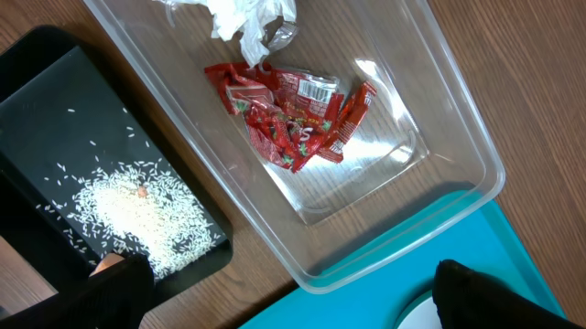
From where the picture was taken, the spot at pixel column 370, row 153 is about 31.9 centimetres away.
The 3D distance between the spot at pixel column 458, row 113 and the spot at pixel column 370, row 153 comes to 10.6 centimetres.
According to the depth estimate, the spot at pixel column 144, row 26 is 28.3 centimetres from the camera.
